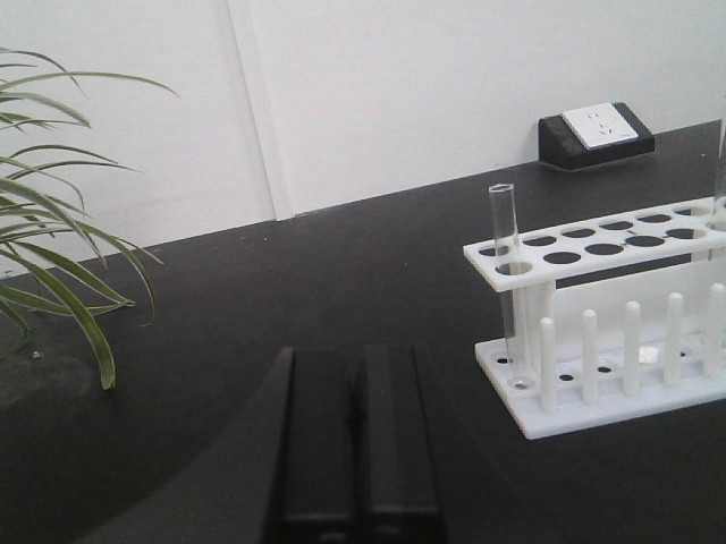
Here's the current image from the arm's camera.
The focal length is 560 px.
What's the z-distance of the point at x=26, y=23 from the camera? (Unit: centimeters) A rough figure will do. Number only. 71
From where the camera stands, is the point at x=248, y=408 or the point at x=169, y=198 closer? point at x=248, y=408
What distance separates the point at x=439, y=513 from the camera? (Unit: centimeters) A rough figure will do. Number only. 7
Is the point at x=155, y=86 more in the foreground than the point at x=582, y=44? (yes/no) Yes.
